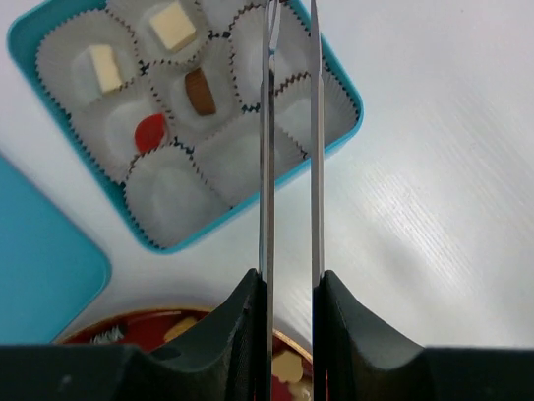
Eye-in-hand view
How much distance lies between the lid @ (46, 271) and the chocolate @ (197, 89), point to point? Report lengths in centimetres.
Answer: 19.0 centimetres.
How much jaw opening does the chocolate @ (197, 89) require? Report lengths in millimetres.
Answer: 18 millimetres.
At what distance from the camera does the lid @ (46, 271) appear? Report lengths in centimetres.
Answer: 31.0 centimetres.
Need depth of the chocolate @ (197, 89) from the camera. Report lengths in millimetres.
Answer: 296 millimetres.
